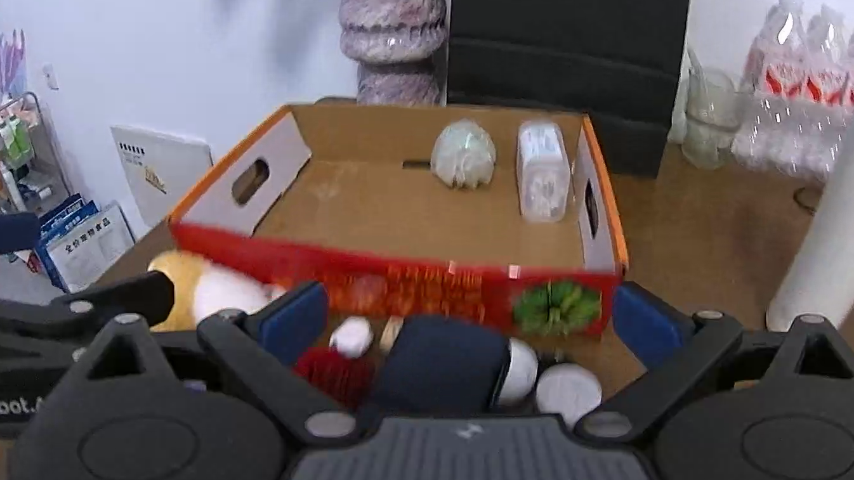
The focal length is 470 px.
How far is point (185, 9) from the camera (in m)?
0.713
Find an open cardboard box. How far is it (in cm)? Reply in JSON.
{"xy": [407, 219], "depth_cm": 41.9}
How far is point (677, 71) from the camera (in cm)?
42.7
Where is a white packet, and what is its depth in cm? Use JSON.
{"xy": [541, 179], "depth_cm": 39.9}
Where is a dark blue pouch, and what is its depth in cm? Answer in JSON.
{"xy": [438, 365], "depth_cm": 23.9}
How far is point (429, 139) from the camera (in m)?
0.479
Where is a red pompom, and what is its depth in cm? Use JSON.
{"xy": [334, 371], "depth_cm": 25.8}
